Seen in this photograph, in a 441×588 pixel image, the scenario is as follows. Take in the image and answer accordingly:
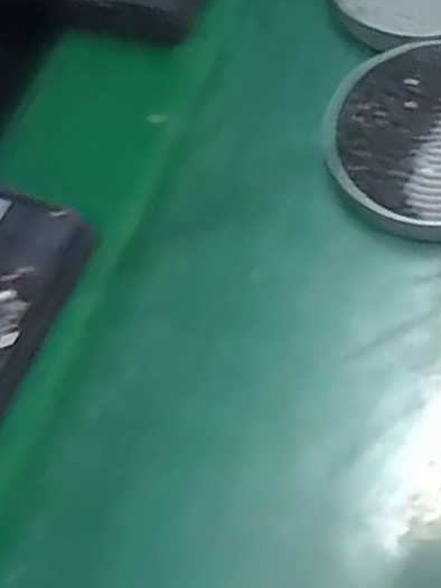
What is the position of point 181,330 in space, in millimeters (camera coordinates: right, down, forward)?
(-19, 18, 370)

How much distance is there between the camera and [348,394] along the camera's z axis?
1.134ft

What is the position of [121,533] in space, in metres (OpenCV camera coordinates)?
(-0.044, 0.108, 0.336)

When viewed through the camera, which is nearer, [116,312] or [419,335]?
[419,335]

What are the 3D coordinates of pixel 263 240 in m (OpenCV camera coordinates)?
(0.023, -0.028, 0.380)

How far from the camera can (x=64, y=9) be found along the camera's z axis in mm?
481

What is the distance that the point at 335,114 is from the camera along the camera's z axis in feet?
1.26

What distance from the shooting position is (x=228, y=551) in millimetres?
331

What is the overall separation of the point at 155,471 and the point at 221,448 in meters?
0.03

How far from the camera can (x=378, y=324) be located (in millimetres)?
350

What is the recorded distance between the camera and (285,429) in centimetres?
34.7

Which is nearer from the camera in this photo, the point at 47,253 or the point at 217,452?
the point at 217,452

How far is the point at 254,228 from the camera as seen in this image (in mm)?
384

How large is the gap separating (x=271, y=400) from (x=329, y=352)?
0.04 m

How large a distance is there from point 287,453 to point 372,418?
4.4 cm

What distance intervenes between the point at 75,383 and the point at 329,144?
178mm

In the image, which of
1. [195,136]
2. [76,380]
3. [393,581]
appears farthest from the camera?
[195,136]

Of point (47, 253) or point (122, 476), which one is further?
point (47, 253)

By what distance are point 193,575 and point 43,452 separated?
0.09m

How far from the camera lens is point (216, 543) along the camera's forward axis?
13.11 inches

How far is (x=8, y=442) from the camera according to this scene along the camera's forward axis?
0.35 meters

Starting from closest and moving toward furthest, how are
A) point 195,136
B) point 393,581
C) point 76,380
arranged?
point 393,581 → point 76,380 → point 195,136

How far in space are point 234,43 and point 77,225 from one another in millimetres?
154
